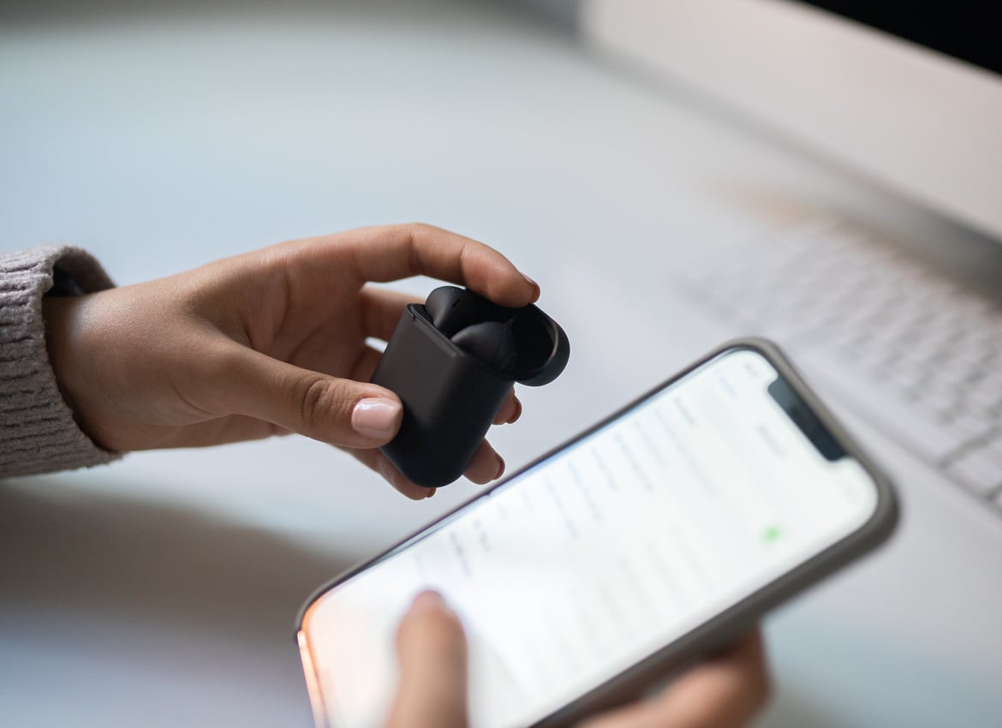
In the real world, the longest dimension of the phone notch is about 3.3 centimetres.
